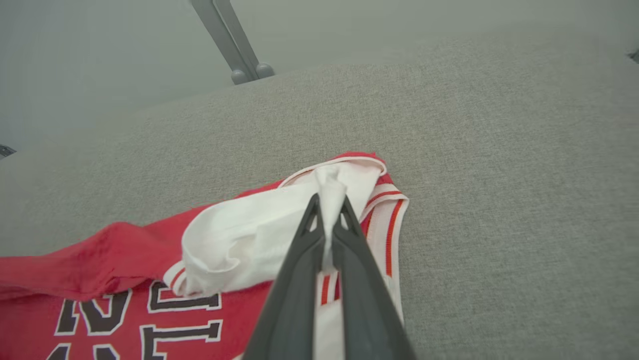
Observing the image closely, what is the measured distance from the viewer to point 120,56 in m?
0.585

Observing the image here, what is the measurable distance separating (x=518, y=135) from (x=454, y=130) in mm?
48

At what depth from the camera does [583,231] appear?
150mm

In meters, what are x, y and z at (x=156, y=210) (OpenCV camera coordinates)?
(-0.152, 0.029, 0.226)

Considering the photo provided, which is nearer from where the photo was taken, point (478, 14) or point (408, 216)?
point (408, 216)

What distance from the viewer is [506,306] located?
13.8cm

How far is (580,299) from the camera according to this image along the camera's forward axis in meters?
0.132

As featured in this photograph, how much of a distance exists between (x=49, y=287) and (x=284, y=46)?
1.854 ft

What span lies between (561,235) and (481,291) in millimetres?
66

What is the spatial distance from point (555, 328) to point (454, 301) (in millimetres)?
53

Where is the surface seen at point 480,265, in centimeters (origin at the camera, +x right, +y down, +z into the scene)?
(10.0, 5.4, 15.1)

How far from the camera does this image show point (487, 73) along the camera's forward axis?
0.241 meters

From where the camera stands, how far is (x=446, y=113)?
0.727 ft

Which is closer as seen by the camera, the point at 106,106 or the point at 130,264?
the point at 130,264

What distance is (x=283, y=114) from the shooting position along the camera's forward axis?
0.882 ft

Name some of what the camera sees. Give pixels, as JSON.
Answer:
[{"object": "white shoulder fabric", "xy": [329, 205]}]

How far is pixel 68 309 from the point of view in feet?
0.632

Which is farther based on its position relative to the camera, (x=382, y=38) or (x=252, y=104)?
(x=382, y=38)
